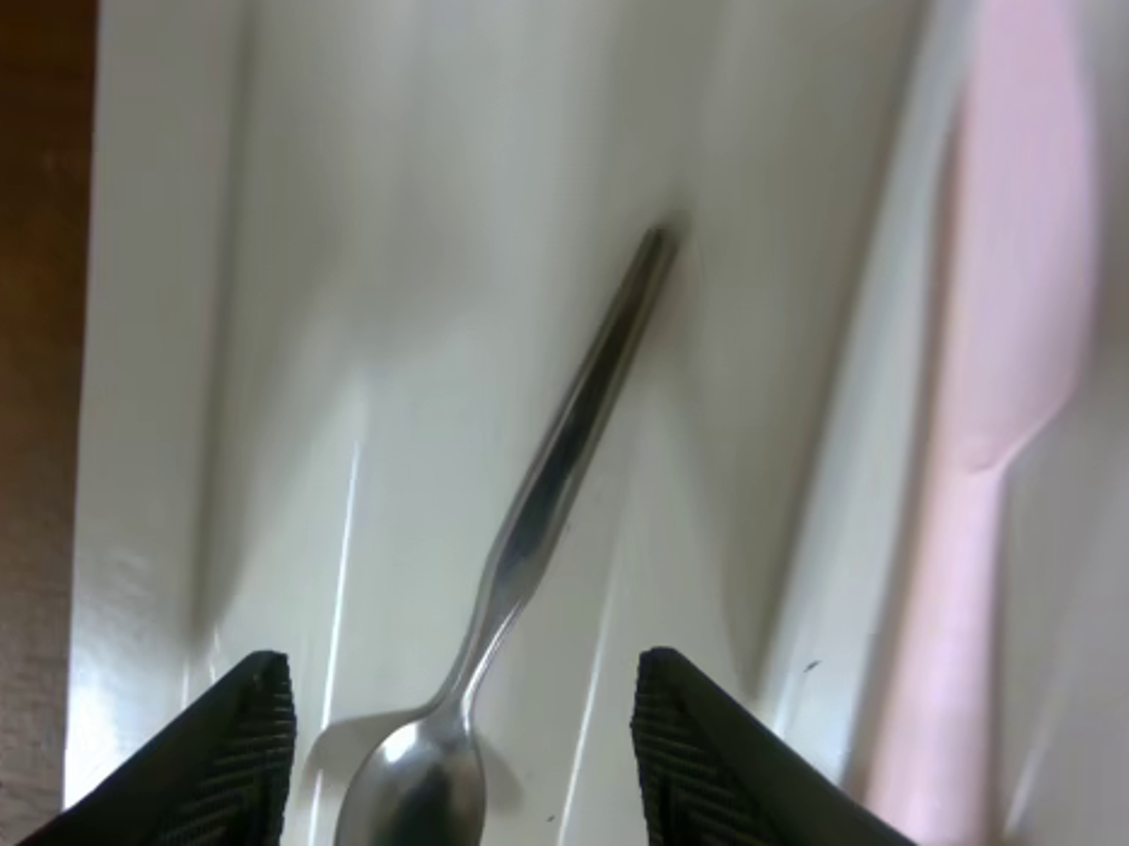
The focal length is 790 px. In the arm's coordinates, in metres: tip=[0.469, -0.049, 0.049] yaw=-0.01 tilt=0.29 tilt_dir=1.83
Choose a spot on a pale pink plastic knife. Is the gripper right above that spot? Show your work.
Pale pink plastic knife: pixel (1014, 283)
Where the gripper would land: (483, 555)
Error right in the picture ≈ 0.085 m
Error up in the picture ≈ 0.050 m
Picture right, in the arm's axes = (cos(yaw), sin(yaw)) = (cos(-0.01), sin(-0.01)) = (1.000, -0.010)
Picture up, in the arm's axes = (-sin(yaw), cos(yaw)) = (0.010, 1.000)
Move = error right × picture right + error up × picture up = 0.085 × (1.000, -0.010) + 0.050 × (0.010, 1.000) = (0.086, 0.049) m
Target = tip + move = (0.469, -0.049) + (0.086, 0.049) = (0.555, 0.000) m
Distance to move = √(0.086² + 0.049²) = 0.099 m
Lined up (within 0.02 m)? 0.099 ≥ 0.02, so no
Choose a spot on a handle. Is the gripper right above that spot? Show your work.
Handle: pixel (548, 492)
Where the gripper would land: (483, 555)
Error right in the picture ≈ 0.011 m
Error up in the picture ≈ 0.012 m
Picture right, in the arm's axes = (cos(yaw), sin(yaw)) = (cos(-0.01), sin(-0.01)) = (1.000, -0.010)
Picture up, in the arm's axes = (-sin(yaw), cos(yaw)) = (0.010, 1.000)
Move = error right × picture right + error up × picture up = 0.011 × (1.000, -0.010) + 0.012 × (0.010, 1.000) = (0.011, 0.012) m
Target = tip + move = (0.469, -0.049) + (0.011, 0.012) = (0.480, -0.037) m
Distance to move = √(0.011² + 0.012²) = 0.016 m
Lined up (within 0.02 m)? 0.016 < 0.02, so yes
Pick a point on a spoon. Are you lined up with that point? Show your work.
Spoon: pixel (413, 801)
Where the gripper would land: (483, 555)
Error right in the picture ≈ -0.013 m
Error up in the picture ≈ -0.051 m
Picture right, in the arm's axes = (cos(yaw), sin(yaw)) = (cos(-0.01), sin(-0.01)) = (1.000, -0.010)
Picture up, in the arm's axes = (-sin(yaw), cos(yaw)) = (0.010, 1.000)
Move = error right × picture right + error up × picture up = -0.013 × (1.000, -0.010) + (-0.051) × (0.010, 1.000) = (-0.014, -0.051) m
Target = tip + move = (0.469, -0.049) + (-0.014, -0.051) = (0.455, -0.100) m
Distance to move = √((-0.014)² + (-0.051)²) = 0.053 m
Lined up (within 0.02 m)? 0.053 ≥ 0.02, so no
